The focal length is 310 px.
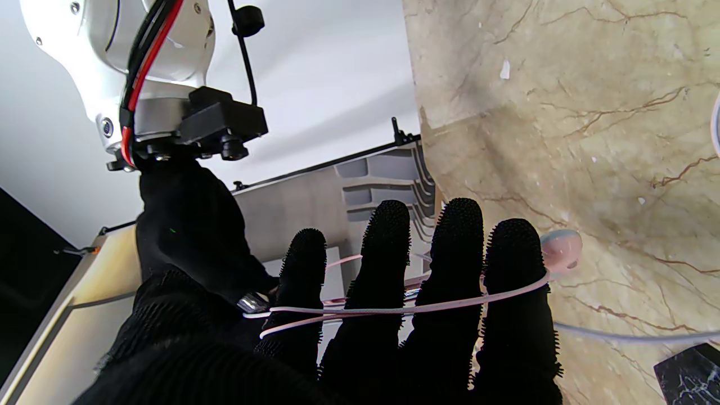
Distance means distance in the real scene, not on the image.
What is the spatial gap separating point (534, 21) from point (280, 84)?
1.348 metres

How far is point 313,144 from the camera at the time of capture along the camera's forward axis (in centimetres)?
166.7

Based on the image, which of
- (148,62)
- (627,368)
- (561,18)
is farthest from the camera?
(627,368)

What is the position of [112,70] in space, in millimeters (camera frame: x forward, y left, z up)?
(184, 144, 86)

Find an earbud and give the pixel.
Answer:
(560, 250)

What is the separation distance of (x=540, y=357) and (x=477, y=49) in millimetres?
405

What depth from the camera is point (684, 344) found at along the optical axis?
0.708 ft

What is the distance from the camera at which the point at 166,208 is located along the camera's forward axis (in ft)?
0.631

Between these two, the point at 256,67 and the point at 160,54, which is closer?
the point at 160,54

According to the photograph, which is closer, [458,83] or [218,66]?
[458,83]

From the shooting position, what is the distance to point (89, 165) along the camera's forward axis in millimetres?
1635

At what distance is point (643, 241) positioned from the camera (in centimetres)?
22.7

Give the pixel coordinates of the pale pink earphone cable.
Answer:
(394, 309)

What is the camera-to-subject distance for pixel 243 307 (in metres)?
0.190

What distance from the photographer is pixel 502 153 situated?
41.1 centimetres

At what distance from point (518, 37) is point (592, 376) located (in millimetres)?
381

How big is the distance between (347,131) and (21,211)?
2.016 metres

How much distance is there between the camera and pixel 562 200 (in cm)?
31.1

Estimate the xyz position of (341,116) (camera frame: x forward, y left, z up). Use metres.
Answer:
(1.570, 0.052, 0.495)
